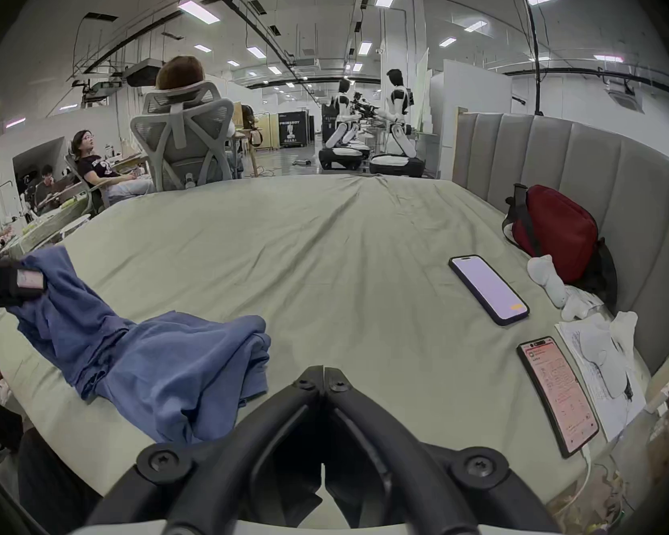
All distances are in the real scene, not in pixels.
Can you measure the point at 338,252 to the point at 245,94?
Approx. 8.775 m
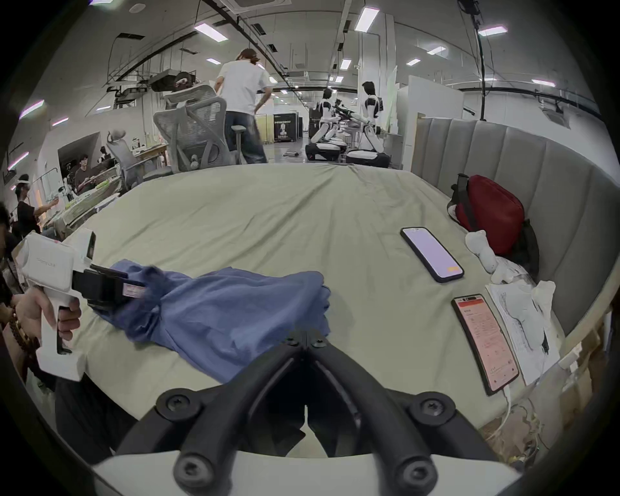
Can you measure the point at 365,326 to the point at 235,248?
Approx. 0.259 m
